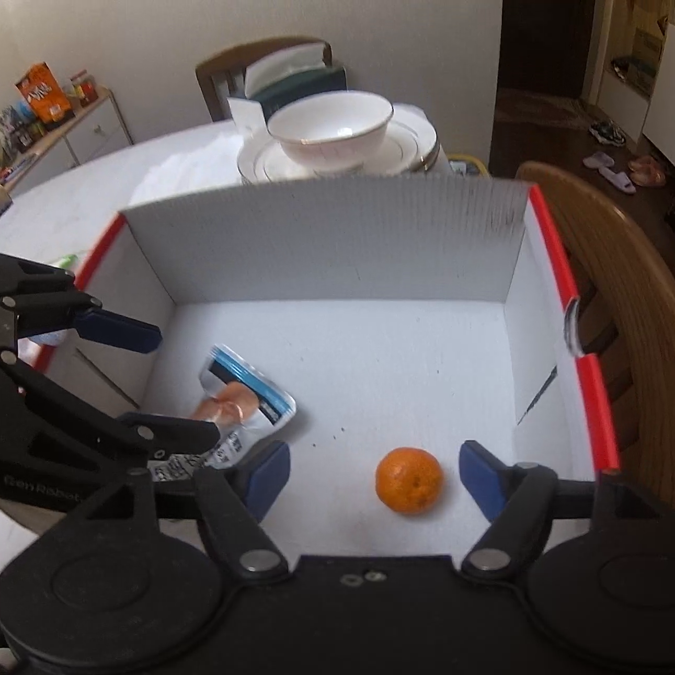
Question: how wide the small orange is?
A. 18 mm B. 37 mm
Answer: B. 37 mm

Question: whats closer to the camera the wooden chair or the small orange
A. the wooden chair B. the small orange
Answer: B. the small orange

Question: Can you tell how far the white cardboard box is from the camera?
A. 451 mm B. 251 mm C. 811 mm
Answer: B. 251 mm

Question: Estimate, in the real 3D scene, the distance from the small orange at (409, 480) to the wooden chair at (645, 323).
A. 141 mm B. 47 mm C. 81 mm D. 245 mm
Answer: D. 245 mm

